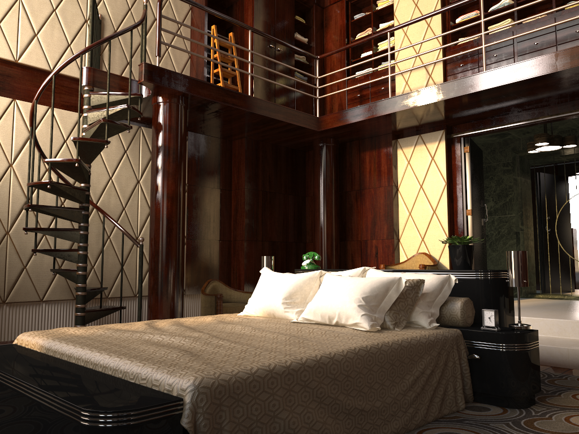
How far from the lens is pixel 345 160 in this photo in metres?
6.20

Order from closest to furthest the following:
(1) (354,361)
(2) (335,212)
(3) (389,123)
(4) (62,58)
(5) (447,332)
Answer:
(1) (354,361) < (5) (447,332) < (4) (62,58) < (3) (389,123) < (2) (335,212)

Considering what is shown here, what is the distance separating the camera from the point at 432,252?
540cm

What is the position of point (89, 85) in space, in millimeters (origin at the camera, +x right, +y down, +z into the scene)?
(-1687, -1109, 4231)

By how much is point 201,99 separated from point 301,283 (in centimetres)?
245

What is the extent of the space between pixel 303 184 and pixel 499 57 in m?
2.75

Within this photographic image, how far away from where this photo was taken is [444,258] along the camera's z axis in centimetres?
530

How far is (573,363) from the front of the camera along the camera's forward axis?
3323 millimetres

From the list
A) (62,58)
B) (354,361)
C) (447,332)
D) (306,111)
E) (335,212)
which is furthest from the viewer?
(306,111)

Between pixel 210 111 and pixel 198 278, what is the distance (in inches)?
73.7

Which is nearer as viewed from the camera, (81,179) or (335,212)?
(81,179)

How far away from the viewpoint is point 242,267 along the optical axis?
582 centimetres

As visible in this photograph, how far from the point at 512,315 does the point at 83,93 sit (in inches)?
151

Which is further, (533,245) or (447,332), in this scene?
(533,245)

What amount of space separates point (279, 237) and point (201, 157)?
1.38 meters

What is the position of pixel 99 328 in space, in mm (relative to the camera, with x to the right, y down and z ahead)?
(-899, 529, 2375)

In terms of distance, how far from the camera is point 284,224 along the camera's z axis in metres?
6.32

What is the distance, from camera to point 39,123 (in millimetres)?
4536

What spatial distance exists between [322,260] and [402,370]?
149 inches

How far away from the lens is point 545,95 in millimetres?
4505

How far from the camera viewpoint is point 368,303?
7.95ft

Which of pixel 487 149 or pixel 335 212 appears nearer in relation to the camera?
pixel 335 212

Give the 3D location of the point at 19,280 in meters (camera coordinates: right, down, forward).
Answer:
(-2.32, 0.55, 4.31)
